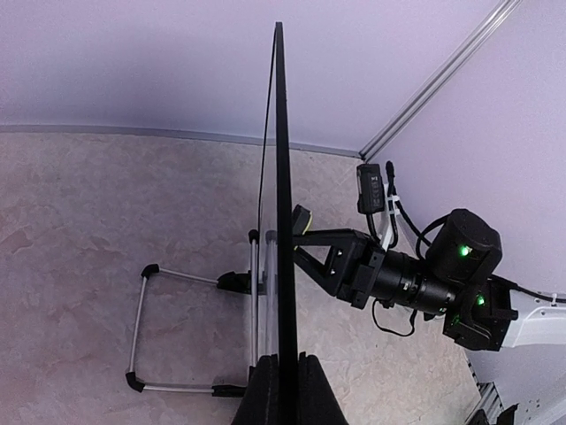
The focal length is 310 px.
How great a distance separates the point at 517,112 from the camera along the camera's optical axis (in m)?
0.55

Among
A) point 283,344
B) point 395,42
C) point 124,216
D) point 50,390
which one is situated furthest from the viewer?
point 395,42

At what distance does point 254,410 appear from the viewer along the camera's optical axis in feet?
0.21

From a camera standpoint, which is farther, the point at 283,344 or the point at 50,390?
the point at 50,390

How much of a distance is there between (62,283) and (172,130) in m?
0.35

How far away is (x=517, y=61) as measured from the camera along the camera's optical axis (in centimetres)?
52.6

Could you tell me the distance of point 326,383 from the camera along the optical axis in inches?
2.94

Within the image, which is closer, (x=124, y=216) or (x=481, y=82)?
(x=124, y=216)

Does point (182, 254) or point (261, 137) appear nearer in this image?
point (182, 254)

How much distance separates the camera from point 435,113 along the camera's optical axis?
2.386 feet

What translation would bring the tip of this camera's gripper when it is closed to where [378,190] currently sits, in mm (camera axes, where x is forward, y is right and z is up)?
(218, 96, 74)

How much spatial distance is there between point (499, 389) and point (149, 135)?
3.257 ft

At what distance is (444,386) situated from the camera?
0.51 metres

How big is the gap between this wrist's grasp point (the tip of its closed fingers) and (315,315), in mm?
387

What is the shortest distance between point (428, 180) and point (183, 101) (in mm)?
621

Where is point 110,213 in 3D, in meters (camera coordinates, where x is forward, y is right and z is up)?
(0.382, -0.235, -0.001)

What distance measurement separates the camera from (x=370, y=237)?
0.32 meters

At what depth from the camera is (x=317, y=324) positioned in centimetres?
45.5

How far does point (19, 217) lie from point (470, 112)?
2.969 feet

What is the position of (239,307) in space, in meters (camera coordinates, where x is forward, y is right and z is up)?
(0.407, -0.060, -0.127)

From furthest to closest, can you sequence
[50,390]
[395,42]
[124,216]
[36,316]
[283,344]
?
[395,42], [124,216], [36,316], [50,390], [283,344]

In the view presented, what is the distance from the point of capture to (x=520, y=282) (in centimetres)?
56.3

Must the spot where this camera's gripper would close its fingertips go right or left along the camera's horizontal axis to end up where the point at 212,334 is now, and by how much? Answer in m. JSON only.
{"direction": "left", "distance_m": 0.090}

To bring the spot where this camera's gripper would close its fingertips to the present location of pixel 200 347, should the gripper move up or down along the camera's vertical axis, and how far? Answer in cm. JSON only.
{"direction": "down", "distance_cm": 11.2}

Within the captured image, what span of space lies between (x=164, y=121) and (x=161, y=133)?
25 millimetres

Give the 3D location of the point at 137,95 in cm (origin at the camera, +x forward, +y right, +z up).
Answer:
(46.3, -24.7, 19.9)

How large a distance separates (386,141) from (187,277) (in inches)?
26.94
